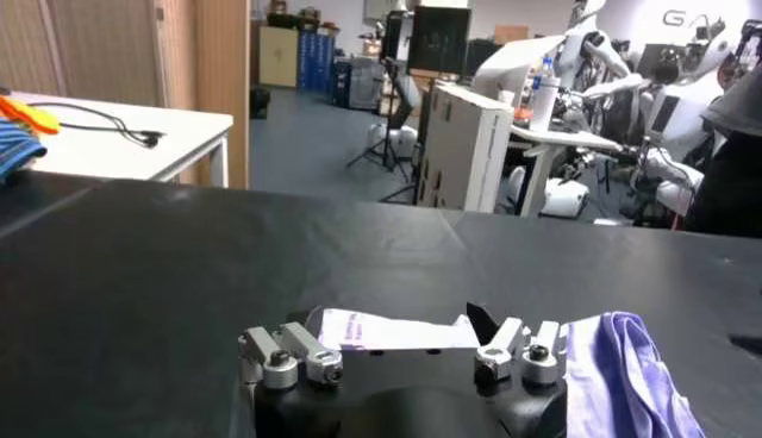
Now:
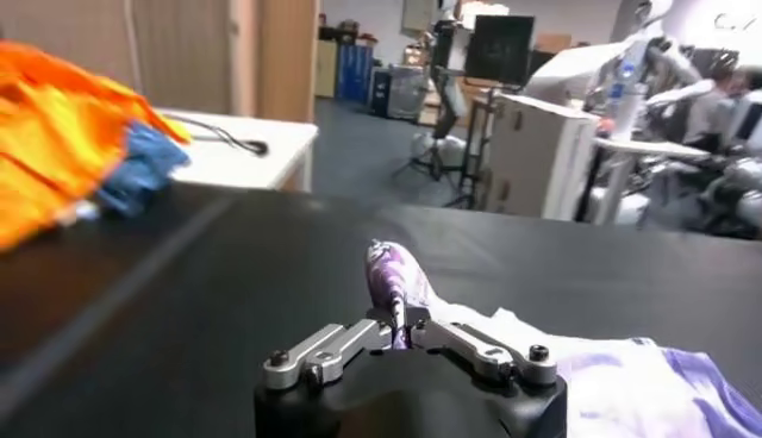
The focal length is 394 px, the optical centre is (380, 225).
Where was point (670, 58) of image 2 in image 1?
[603, 53]
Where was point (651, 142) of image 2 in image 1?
[570, 132]
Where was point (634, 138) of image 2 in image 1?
[552, 129]
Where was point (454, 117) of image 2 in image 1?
[409, 107]
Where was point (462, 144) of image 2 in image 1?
[415, 135]
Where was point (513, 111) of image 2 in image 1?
[444, 102]
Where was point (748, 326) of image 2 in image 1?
[548, 303]
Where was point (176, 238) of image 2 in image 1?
[4, 230]
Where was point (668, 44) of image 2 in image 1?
[601, 39]
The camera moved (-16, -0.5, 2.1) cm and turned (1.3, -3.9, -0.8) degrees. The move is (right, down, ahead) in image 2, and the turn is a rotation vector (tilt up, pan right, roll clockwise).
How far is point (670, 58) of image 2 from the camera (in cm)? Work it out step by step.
Match in image 1: (603, 53)
Lens distortion: small
With the camera's turn undone = (603, 53) rotated by (-1.3, 3.9, 0.8) degrees = (640, 60)
Parallax in x = 640 - 670 = -30 px
Pixels from centre = 640 - 380 = 260 px
Depth = (focal length * move right - pixels from centre * move ahead) / parallax = (394 * (-16) - 260 * 2.1) / (-30) = (-6304 - 546) / (-30) = -6850 / (-30) = 228.3 cm
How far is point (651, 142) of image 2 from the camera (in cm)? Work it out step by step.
Match in image 1: (570, 132)
Lens distortion: small
With the camera's turn undone = (570, 132) rotated by (-1.3, 3.9, 0.8) degrees = (604, 141)
Parallax in x = 604 - 651 = -47 px
Pixels from centre = 604 - 380 = 224 px
Depth = (focal length * move right - pixels from centre * move ahead) / parallax = (394 * (-16) - 224 * 2.1) / (-47) = (-6304 - 470.4) / (-47) = -6774.4 / (-47) = 144.1 cm
